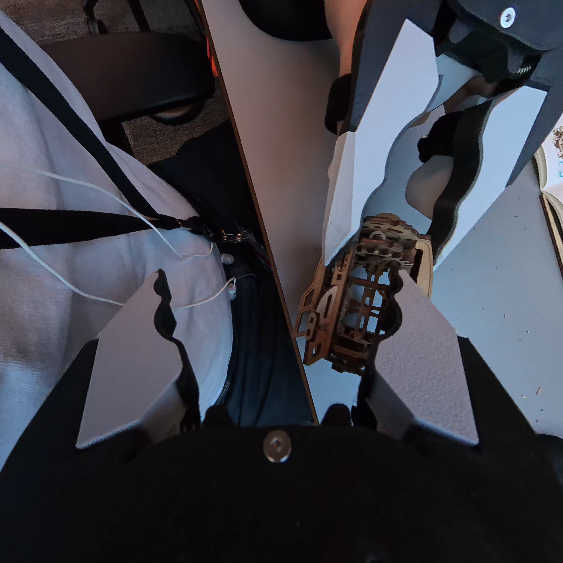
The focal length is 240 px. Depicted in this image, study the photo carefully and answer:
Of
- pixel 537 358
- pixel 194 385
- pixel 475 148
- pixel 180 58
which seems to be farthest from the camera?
pixel 180 58

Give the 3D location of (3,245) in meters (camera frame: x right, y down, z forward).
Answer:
(-0.106, -0.014, 0.090)

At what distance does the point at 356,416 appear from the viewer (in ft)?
0.62

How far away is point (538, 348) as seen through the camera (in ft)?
0.69

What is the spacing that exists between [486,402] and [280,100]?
228 mm

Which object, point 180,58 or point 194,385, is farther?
point 180,58

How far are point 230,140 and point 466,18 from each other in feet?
0.93

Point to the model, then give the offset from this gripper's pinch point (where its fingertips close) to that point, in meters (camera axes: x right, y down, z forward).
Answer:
(350, 304), offset (0.041, 0.027, -0.018)

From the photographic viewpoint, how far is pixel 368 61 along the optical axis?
9.3cm

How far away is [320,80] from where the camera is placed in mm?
196

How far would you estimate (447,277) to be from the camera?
0.666 ft

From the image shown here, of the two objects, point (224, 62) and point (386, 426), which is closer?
point (386, 426)

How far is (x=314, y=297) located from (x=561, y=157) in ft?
0.86

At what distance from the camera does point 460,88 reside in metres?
0.13

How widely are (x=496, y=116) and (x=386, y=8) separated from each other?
0.07 meters

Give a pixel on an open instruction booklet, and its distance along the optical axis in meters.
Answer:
(551, 188), 0.212 meters

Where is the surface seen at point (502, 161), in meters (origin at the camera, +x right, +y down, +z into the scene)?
(0.107, -0.058, 0.115)

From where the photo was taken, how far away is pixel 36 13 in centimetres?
84.0

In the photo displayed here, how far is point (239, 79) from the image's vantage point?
189 millimetres
